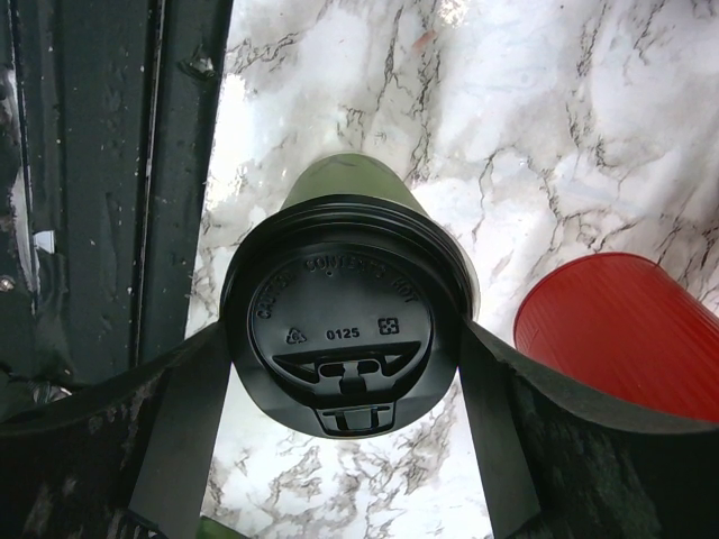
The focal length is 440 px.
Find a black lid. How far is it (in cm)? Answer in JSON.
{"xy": [345, 294], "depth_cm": 13.5}
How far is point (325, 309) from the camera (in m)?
0.137
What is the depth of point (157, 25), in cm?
21.4
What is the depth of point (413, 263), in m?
0.131
